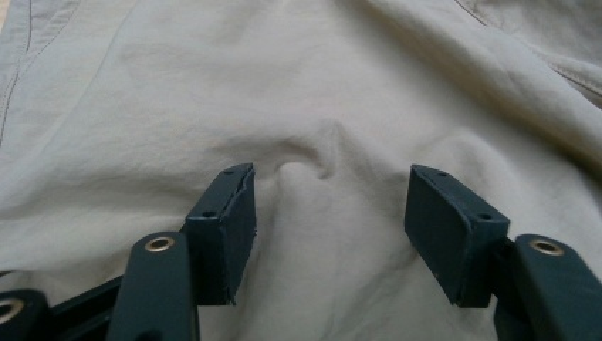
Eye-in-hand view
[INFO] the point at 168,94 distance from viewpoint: 146 mm
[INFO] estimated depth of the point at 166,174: 118 mm
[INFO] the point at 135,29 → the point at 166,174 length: 102 mm
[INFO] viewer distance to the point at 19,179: 117 mm
